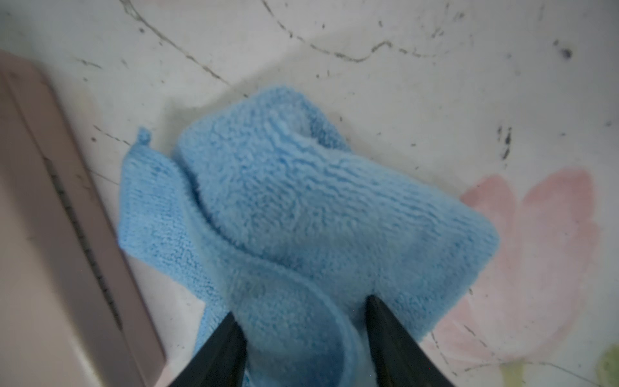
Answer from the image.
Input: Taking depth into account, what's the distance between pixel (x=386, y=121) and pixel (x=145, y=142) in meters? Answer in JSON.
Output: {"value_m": 0.108}
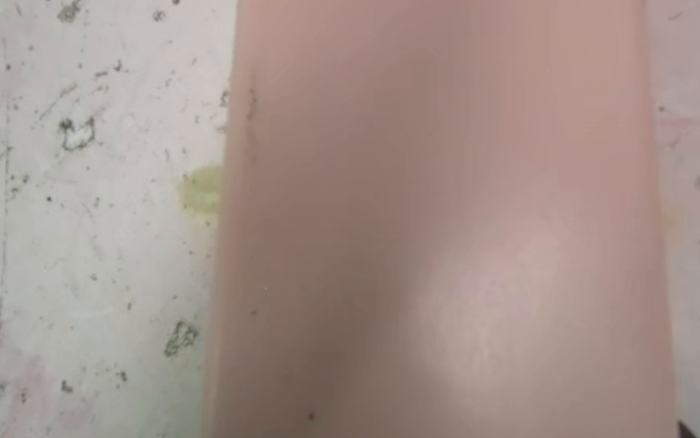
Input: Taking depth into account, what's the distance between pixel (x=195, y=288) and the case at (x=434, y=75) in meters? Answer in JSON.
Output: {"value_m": 0.085}
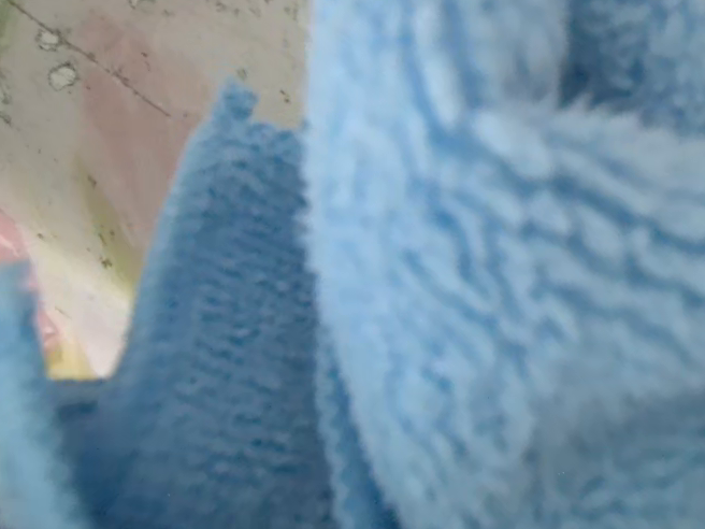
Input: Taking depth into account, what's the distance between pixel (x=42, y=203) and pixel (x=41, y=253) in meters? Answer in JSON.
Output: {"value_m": 0.024}
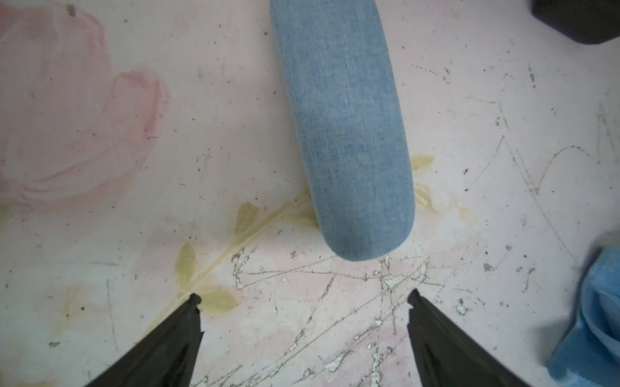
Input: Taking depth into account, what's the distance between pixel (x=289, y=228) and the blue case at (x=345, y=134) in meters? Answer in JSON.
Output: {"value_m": 0.070}
